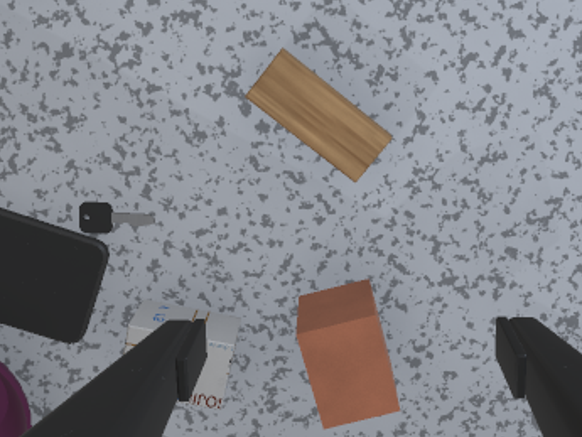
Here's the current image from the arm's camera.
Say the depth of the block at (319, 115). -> Approximately 16.1 inches.
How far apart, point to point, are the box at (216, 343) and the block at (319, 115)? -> Around 5.7 inches, point to point.
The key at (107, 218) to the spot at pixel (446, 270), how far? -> They're about 8.4 inches apart.
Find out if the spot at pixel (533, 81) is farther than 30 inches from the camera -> nope
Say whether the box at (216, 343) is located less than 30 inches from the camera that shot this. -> yep
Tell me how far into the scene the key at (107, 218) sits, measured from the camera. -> Looks like 17.7 inches.
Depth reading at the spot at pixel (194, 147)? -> Approximately 17.2 inches.
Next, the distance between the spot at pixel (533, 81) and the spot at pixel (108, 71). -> Roughly 9.9 inches.
